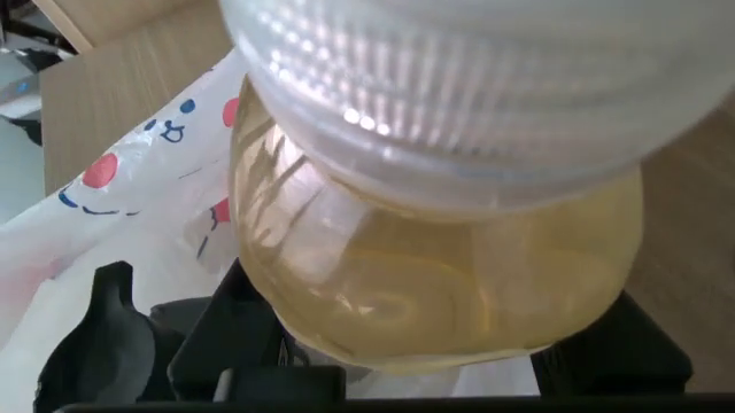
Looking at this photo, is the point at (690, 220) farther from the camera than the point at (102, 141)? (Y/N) N
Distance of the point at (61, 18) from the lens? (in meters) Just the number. 0.433
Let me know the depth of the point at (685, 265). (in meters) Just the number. 0.202
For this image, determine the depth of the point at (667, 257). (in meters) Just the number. 0.206
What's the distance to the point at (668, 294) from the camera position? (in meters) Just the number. 0.194
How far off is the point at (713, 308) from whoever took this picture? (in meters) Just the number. 0.186
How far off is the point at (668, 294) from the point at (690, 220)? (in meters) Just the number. 0.056
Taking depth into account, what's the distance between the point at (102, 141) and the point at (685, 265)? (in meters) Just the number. 0.471
